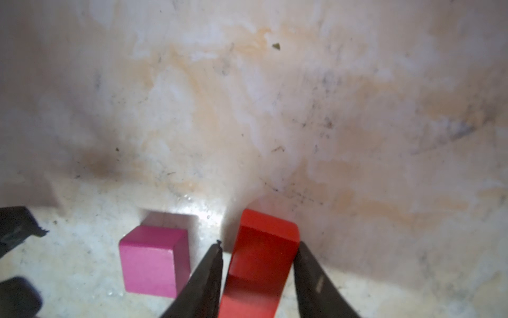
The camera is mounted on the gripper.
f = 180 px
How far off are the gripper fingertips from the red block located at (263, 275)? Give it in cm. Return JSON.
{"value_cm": 0.9}
